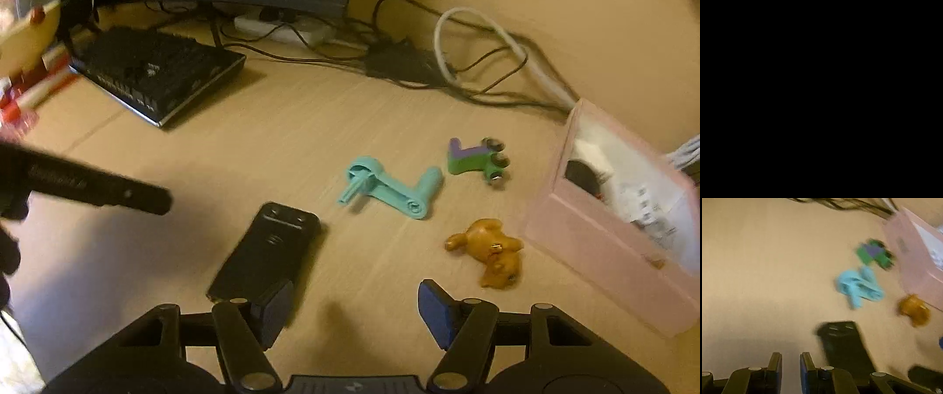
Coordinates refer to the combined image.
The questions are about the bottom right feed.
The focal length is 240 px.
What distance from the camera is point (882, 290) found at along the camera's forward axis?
0.332m

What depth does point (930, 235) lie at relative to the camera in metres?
0.503

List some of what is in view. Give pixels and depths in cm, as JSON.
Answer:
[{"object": "pink box", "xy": [933, 278], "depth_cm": 35.1}, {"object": "teal plastic crank", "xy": [859, 288], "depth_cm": 30.1}]

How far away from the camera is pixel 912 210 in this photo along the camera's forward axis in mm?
534

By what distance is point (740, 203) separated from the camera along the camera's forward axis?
0.995ft

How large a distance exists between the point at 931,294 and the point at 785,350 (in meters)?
0.278

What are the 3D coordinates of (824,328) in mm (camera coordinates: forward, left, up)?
(237, -2, -32)

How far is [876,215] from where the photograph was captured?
525 mm

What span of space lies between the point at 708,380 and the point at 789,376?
115 mm

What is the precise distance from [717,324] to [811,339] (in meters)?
0.086

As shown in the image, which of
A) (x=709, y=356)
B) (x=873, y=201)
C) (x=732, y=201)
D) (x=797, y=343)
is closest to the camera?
(x=709, y=356)

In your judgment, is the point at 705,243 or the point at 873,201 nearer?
the point at 705,243

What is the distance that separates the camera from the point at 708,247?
9.00 inches

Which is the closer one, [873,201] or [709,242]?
[709,242]

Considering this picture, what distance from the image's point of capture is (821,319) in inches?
9.58

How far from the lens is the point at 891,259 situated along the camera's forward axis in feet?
1.248

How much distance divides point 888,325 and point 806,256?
13.1cm

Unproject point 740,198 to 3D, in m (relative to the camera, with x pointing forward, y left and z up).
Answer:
(0.311, 0.113, 0.140)
